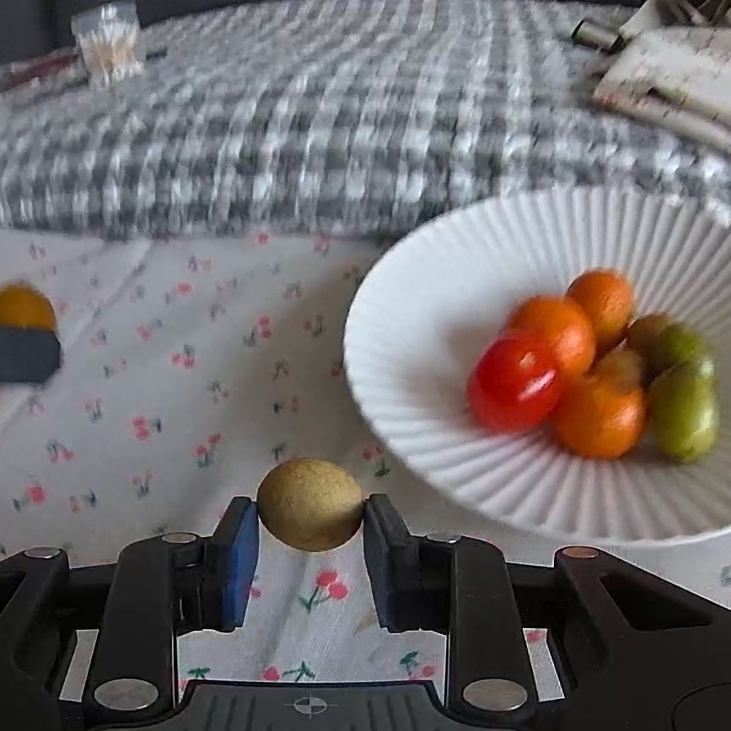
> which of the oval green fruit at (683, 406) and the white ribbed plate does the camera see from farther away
the white ribbed plate
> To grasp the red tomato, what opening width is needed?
approximately 1.4in
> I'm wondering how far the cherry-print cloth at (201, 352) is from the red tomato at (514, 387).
approximately 6.9in
